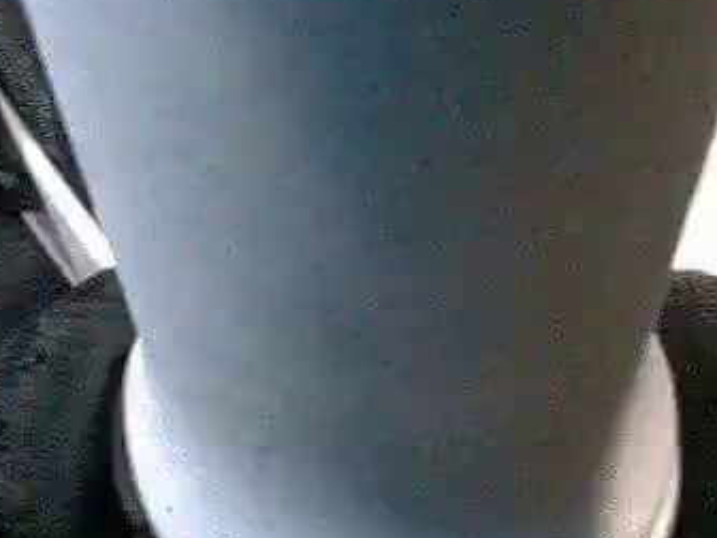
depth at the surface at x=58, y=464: 6.7 centimeters
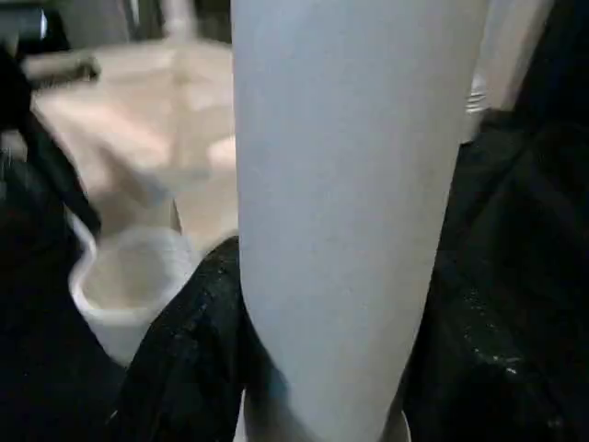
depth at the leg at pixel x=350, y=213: 5.1 centimeters
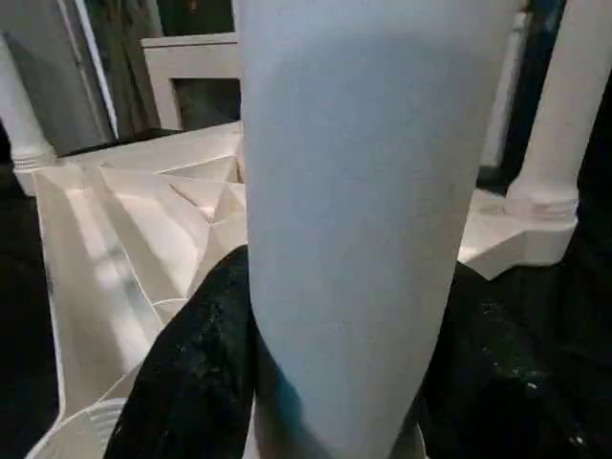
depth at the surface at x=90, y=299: 28.0 centimeters
